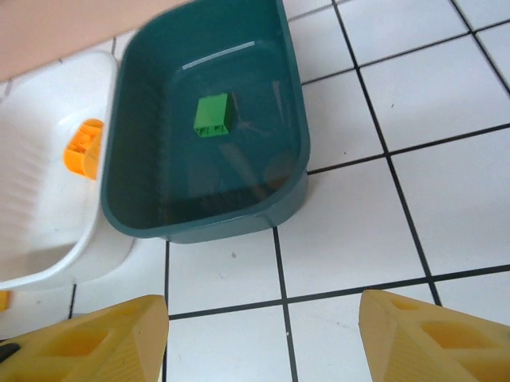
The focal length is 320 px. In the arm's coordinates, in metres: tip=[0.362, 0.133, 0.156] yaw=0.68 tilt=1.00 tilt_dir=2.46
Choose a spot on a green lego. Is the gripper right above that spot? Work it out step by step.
Green lego: at (213, 114)
Where the gripper would land: (327, 341)
Gap right in the picture: about -0.081 m
Gap up in the picture: about 0.200 m
Picture right, in the arm's axes = (cos(yaw), sin(yaw)) = (cos(0.68), sin(0.68)) = (0.778, 0.629)
Picture up, in the arm's axes = (-sin(yaw), cos(yaw)) = (-0.629, 0.778)
Move = gap right * picture right + gap up * picture up = -0.081 * (0.778, 0.629) + 0.200 * (-0.629, 0.778) = (-0.189, 0.105) m
Target = tip + move = (0.362, 0.133) + (-0.189, 0.105) = (0.173, 0.238) m
Length of the move = sqrt((-0.189)^2 + 0.105^2) = 0.216 m
Lined up (within 0.02 m)? 0.216 >= 0.02, so no
